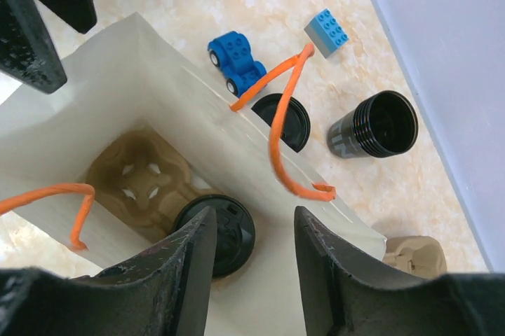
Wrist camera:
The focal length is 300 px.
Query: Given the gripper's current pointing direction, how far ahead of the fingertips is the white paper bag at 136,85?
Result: 11.5 centimetres
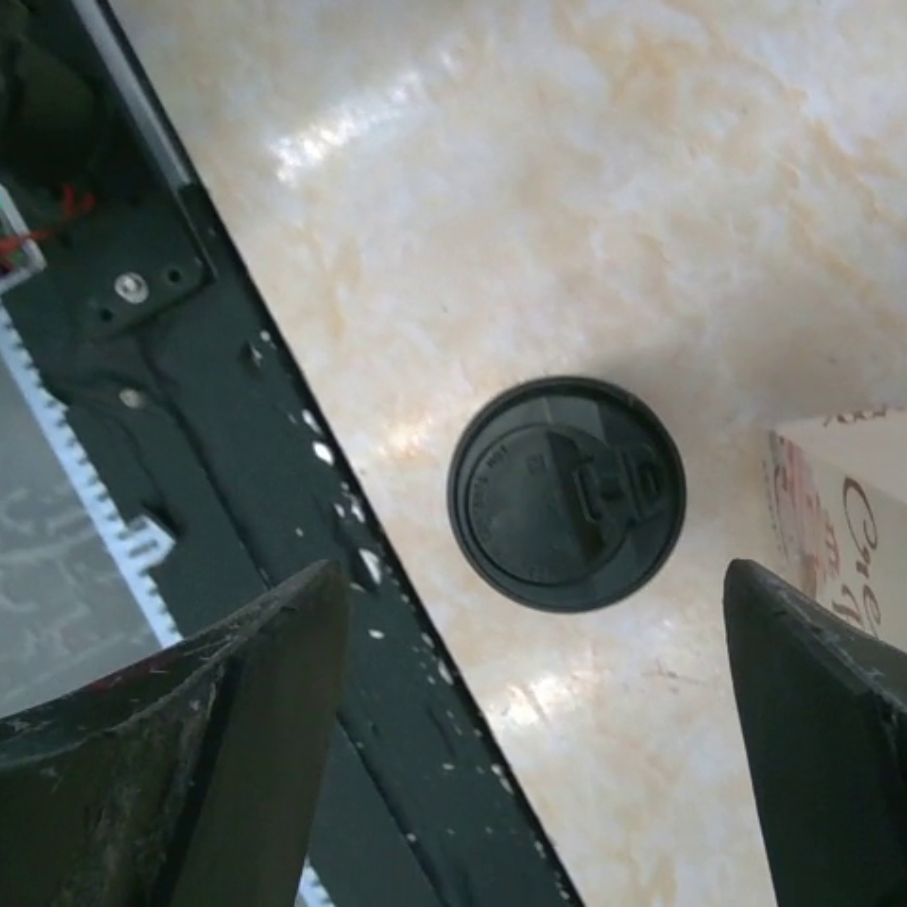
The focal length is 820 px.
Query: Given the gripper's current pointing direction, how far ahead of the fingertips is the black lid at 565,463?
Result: 10.8 centimetres
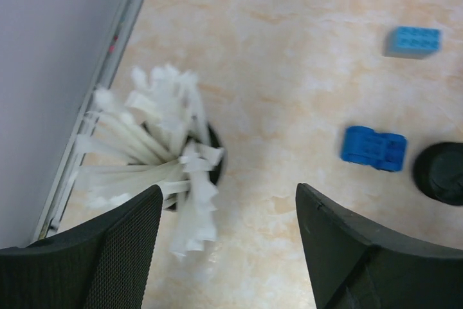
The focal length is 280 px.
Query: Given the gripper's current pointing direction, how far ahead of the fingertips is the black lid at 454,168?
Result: 16.2 centimetres
